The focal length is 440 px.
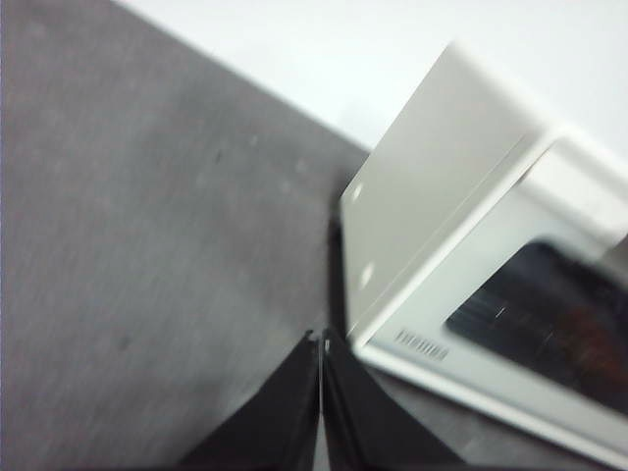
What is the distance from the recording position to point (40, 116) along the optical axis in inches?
13.80

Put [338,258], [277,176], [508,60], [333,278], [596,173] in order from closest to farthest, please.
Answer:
[596,173] → [333,278] → [338,258] → [277,176] → [508,60]

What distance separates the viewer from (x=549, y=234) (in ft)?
0.814

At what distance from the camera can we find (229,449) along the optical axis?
0.068m

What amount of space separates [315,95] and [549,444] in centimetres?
54.5

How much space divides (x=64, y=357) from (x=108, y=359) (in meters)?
0.020

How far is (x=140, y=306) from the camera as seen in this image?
0.879ft

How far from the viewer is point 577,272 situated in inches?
10.41

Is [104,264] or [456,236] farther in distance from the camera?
[104,264]

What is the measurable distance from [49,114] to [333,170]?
331 millimetres

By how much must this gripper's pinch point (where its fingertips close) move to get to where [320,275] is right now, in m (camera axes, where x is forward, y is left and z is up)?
(0.262, 0.001, -0.008)

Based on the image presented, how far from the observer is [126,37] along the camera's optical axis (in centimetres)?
55.0

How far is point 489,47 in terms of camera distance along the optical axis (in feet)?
2.140

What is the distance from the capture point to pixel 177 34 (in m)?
0.645

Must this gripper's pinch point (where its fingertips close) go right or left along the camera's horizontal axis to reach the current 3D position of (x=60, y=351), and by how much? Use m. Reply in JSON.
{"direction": "left", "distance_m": 0.130}

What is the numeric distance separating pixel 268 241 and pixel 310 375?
30.1cm

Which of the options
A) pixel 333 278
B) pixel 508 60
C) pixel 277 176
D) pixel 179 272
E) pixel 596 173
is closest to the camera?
pixel 596 173

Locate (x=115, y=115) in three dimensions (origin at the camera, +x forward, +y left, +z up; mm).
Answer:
(410, 189, 111)

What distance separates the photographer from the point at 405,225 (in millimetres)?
303

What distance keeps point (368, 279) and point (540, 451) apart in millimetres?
220

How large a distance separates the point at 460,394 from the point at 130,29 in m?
0.575

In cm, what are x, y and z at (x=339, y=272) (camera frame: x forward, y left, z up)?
(41.4, -1.6, -3.4)

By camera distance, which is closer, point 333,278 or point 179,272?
point 179,272

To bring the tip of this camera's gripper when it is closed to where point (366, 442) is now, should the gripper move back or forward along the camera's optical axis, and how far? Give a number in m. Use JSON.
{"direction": "back", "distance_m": 0.063}

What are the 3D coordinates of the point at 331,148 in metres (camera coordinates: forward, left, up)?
(0.649, -0.014, 0.128)

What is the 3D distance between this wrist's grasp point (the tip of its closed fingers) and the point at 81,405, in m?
0.145
